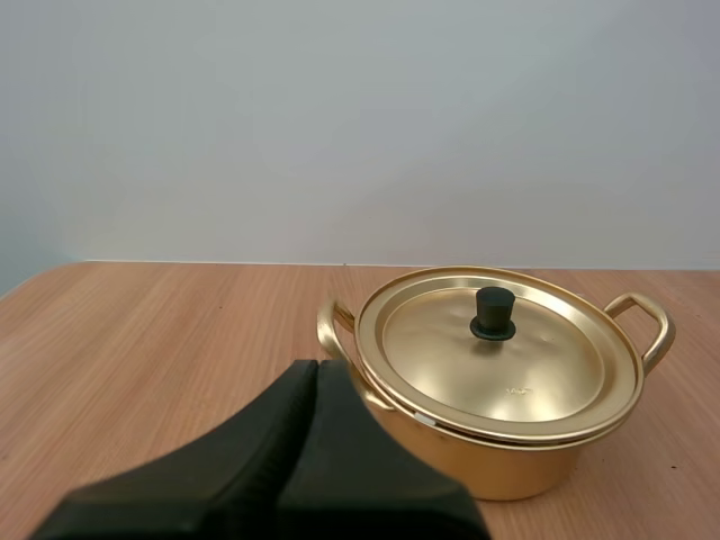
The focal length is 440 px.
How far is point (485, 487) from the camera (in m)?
0.241
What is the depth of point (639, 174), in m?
0.462
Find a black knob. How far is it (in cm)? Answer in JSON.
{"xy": [493, 325], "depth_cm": 26.2}
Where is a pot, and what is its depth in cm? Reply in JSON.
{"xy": [491, 370], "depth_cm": 24.3}
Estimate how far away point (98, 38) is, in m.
0.393
